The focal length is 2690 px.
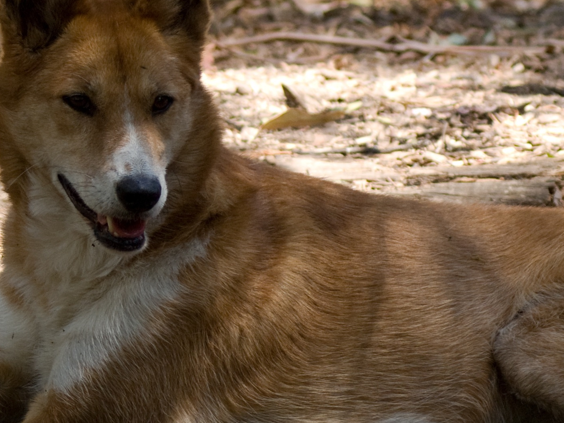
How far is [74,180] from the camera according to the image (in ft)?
25.4

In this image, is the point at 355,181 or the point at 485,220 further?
the point at 355,181

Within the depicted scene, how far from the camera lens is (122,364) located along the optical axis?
789 cm

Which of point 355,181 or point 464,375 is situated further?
point 355,181

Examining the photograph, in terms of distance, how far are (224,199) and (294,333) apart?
0.47 m

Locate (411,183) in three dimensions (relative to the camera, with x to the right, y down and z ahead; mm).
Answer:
(521, -114, 10887)

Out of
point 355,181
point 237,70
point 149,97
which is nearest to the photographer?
point 149,97

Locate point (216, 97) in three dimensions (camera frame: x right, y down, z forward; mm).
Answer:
(-314, -547, 12857)

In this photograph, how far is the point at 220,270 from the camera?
26.7 ft

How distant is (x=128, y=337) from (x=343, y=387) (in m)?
0.78

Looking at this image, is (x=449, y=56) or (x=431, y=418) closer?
(x=431, y=418)

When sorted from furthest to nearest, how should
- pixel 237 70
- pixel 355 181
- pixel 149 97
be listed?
pixel 237 70
pixel 355 181
pixel 149 97

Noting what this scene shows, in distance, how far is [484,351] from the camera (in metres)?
8.44

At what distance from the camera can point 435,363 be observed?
8354 mm

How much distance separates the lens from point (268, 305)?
824 centimetres

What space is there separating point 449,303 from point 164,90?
1.19m

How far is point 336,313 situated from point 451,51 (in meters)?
6.00

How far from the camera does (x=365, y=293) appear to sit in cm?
844

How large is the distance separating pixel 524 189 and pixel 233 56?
4261mm

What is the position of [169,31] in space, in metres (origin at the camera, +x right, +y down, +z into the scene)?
(-0.36, -0.57, 8.50)

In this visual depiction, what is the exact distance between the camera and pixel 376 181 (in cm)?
1095

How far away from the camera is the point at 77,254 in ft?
26.3

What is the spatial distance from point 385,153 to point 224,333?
3506mm
